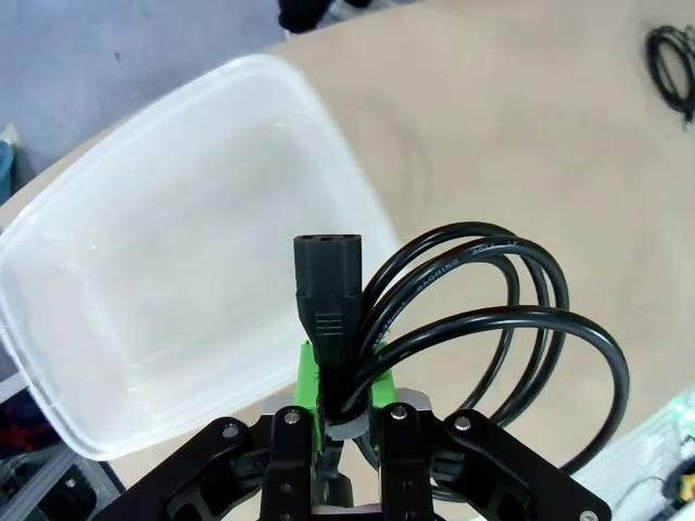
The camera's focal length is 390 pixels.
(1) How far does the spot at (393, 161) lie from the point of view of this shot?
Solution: I'd estimate 14.2 inches.
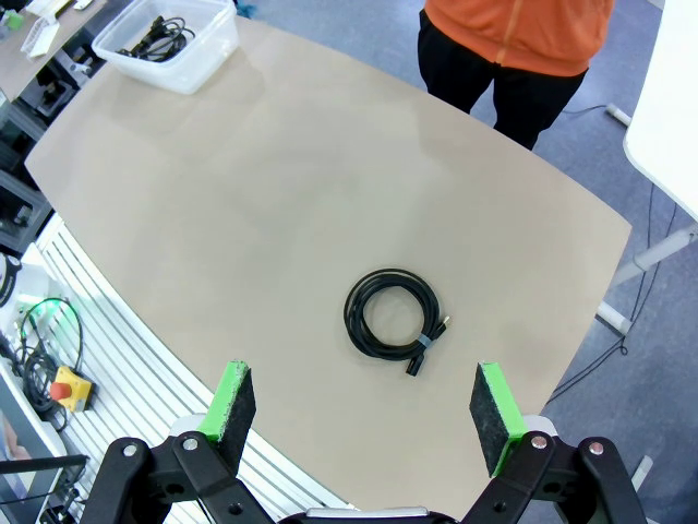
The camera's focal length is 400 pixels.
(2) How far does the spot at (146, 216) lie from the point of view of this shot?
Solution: I'd estimate 25.0 inches.
